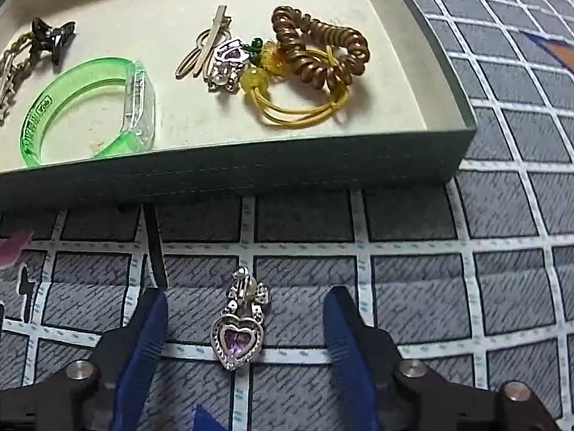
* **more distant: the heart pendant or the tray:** the tray
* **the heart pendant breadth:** 18 mm
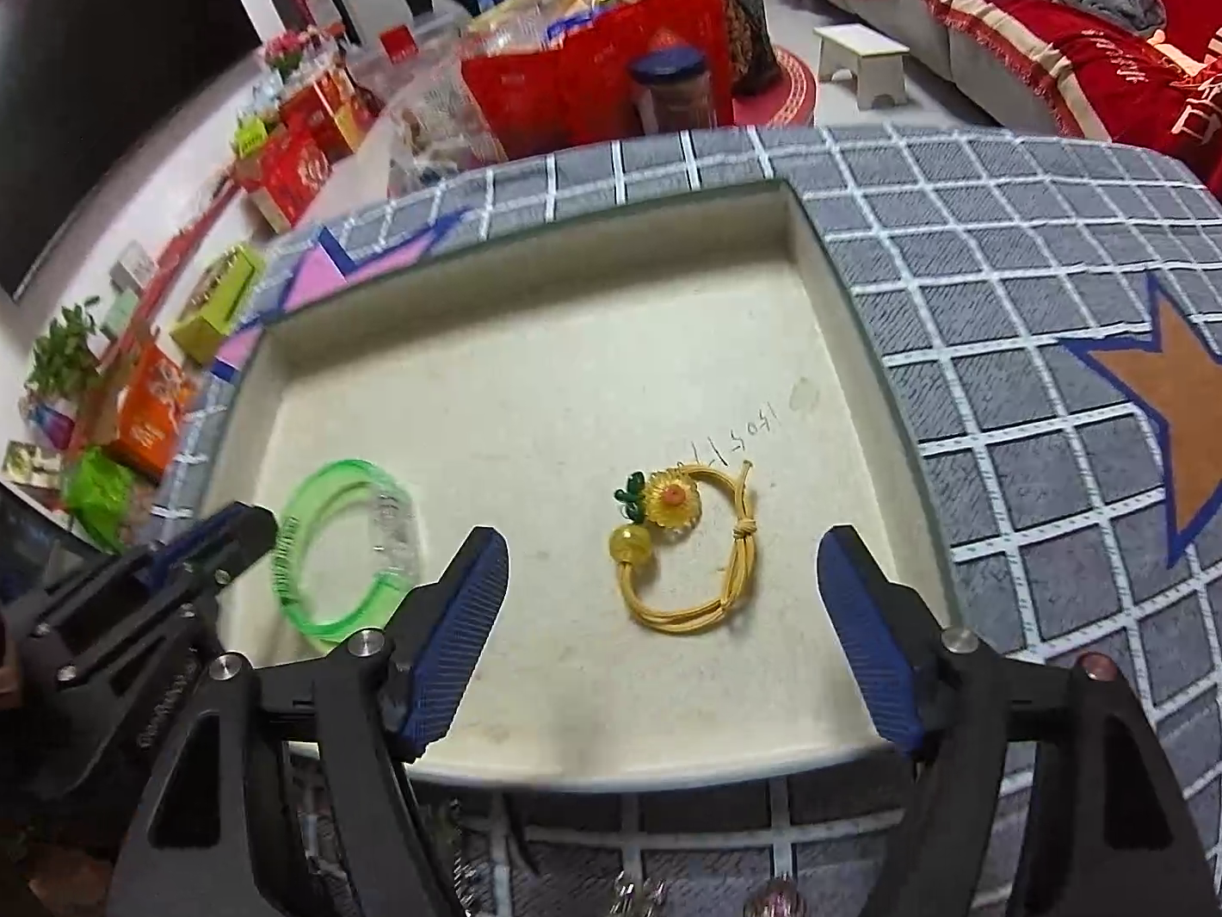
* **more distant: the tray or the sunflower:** the tray
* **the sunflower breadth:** 18 mm
